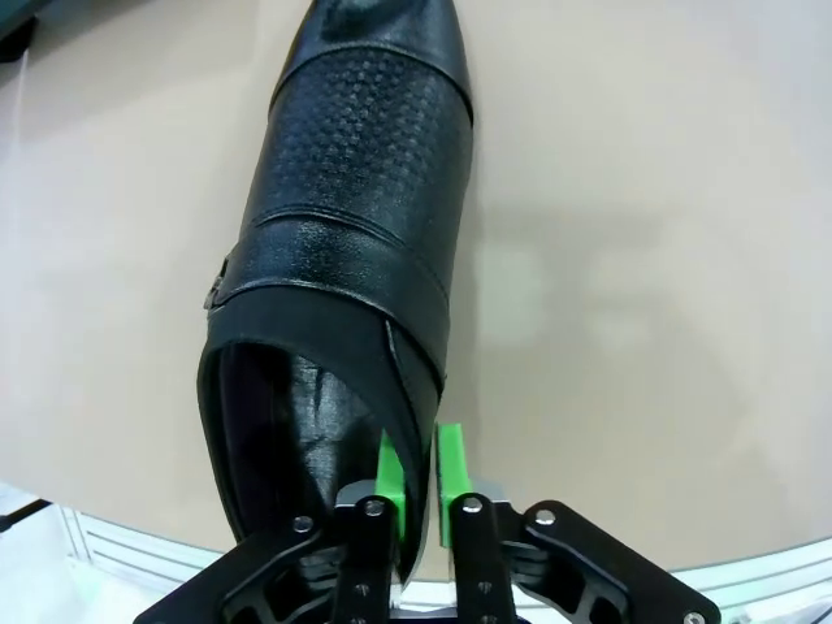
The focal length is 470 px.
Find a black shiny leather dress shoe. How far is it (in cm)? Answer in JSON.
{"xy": [325, 354], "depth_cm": 10.5}
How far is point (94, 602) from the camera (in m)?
0.41
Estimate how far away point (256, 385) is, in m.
0.14
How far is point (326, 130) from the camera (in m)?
0.13
